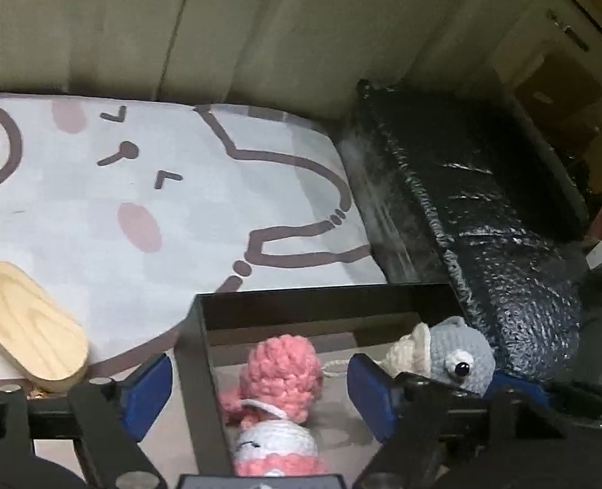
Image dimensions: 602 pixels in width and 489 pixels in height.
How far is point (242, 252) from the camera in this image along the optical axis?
321 mm

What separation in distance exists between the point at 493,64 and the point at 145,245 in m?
0.452

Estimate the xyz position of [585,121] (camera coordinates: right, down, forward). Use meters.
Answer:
(0.482, -0.211, 0.559)

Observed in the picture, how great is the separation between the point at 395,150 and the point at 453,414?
1.013 ft

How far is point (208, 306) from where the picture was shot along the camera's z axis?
21.7cm

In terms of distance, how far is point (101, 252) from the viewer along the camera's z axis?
0.878 feet

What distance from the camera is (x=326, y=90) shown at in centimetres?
43.6

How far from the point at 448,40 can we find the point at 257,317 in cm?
36.9

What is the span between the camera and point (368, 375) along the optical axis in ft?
0.426

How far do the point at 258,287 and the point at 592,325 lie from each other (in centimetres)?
34.3

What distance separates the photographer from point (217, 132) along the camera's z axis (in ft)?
1.238

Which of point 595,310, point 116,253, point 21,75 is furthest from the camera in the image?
point 595,310

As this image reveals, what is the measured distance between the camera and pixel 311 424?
0.861 ft

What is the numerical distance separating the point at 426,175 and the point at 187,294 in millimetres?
225

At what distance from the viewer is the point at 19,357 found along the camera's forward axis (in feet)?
0.601

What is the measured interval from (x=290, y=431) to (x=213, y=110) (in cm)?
30.9

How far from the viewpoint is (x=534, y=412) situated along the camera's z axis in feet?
0.267

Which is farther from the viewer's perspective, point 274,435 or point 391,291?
point 391,291

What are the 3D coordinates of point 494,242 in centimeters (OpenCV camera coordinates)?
(17.0, -0.3, 33.8)

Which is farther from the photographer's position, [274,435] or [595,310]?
[595,310]

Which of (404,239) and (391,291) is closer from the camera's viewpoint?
(391,291)

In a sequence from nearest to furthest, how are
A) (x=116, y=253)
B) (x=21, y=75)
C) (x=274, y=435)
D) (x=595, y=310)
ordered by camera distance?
(x=274, y=435) → (x=116, y=253) → (x=21, y=75) → (x=595, y=310)

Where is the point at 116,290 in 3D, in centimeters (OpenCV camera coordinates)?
(-12.3, 3.0, 25.7)
